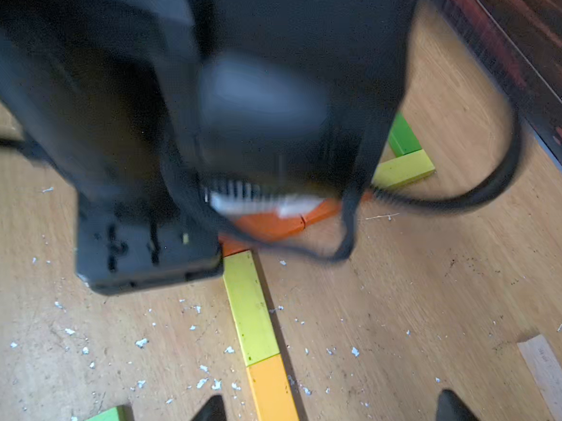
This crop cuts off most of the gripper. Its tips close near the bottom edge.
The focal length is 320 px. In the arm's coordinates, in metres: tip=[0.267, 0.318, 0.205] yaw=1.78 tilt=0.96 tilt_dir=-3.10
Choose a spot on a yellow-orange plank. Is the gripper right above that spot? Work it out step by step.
Yellow-orange plank: pixel (274, 409)
Going straight down, the gripper lands at: (269, 406)
Offset right in the image ≈ 0.004 m
Offset up in the image ≈ -0.001 m
Image right, in the arm's axes = (cos(yaw), sin(yaw)) = (cos(1.78), sin(1.78)) = (-0.208, 0.978)
Image up, in the arm's axes = (-sin(yaw), cos(yaw)) = (-0.978, -0.208)
Move = offset right * image right + offset up * image up = 0.004 * (-0.208, 0.978) + (-0.001) * (-0.978, -0.208) = (0.000, 0.004) m
Goal = tip + move = (0.267, 0.318) + (0.000, 0.004) = (0.267, 0.322) m
Distance to move = sqrt(0.000^2 + 0.004^2) = 0.004 m
Lined up (within 0.02 m)? 0.004 < 0.02, so yes
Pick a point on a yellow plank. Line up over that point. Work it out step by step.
Yellow plank: pixel (252, 309)
Going straight down, the gripper lands at: (269, 406)
Offset right in the image ≈ -0.022 m
Offset up in the image ≈ 0.070 m
Image right, in the arm's axes = (cos(yaw), sin(yaw)) = (cos(1.78), sin(1.78)) = (-0.208, 0.978)
Image up, in the arm's axes = (-sin(yaw), cos(yaw)) = (-0.978, -0.208)
Move = offset right * image right + offset up * image up = -0.022 * (-0.208, 0.978) + 0.070 * (-0.978, -0.208) = (-0.064, -0.036) m
Goal = tip + move = (0.267, 0.318) + (-0.064, -0.036) = (0.203, 0.282) m
Distance to move = sqrt((-0.064)^2 + (-0.036)^2) = 0.073 m
Lined up before moving (within 0.02 m)? 0.073 >= 0.02, so no
